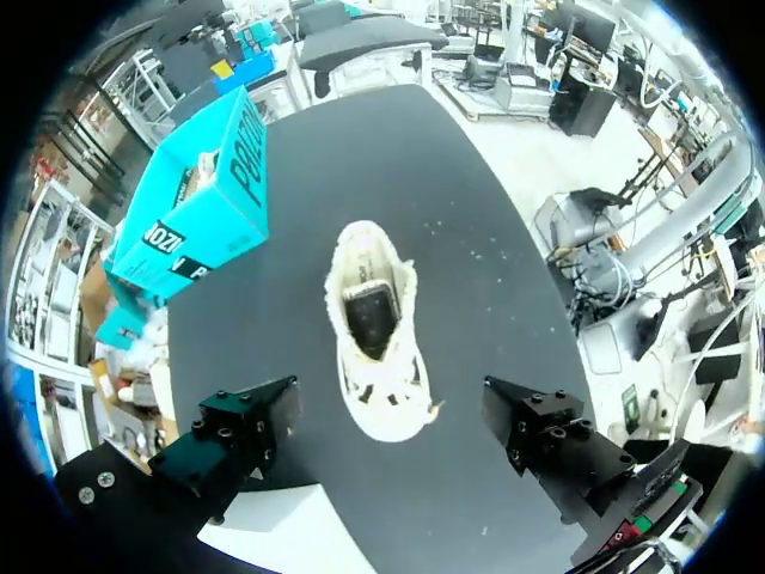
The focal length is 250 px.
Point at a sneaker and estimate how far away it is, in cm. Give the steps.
Pixel: (371, 286)
Edges: (337, 339), (413, 325)
Apparent size = sqrt((413 - 337)^2 + (339 - 325)^2) = 77 px
True size: about 7.1 cm
Depth = focal length * true size / apparent size = 250 * 7.1 / 77 = 23.1 cm
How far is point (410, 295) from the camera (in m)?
0.223
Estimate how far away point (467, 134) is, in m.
1.385
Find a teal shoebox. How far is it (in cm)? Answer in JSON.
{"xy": [179, 236], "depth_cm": 27.1}
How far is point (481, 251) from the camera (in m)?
0.338
